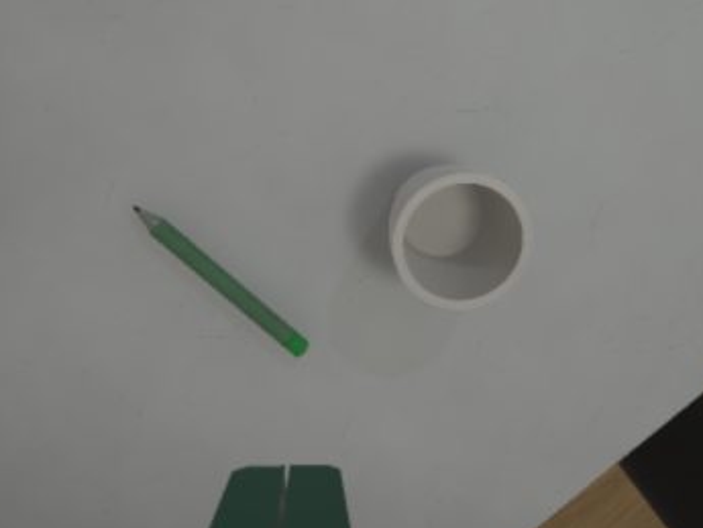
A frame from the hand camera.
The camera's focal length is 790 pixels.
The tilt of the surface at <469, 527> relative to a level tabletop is 0°.
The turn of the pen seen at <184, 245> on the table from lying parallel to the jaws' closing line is 45°.
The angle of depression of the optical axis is 71°.
